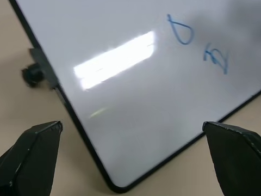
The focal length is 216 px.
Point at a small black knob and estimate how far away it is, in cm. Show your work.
Location: (32, 75)
Opposite edges: (23, 80), (41, 71)
Span in pixels = √((41 - 23)² + (80 - 71)²) = 20 px
Physical span ≈ 1.4 cm
Depth = focal length × physical span / span in pixels = 216 × 1.4 / 20 = 15.1 cm
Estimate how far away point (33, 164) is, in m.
0.069
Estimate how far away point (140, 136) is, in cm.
17.9
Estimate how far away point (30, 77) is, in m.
0.156
